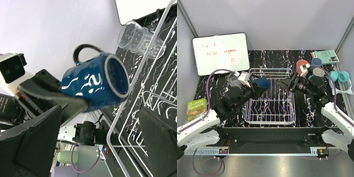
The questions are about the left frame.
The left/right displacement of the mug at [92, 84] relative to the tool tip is 0.4 inches left.
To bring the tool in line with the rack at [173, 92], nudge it right.
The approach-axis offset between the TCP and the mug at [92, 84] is 1.8 inches.
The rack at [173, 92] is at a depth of 15.5 inches.
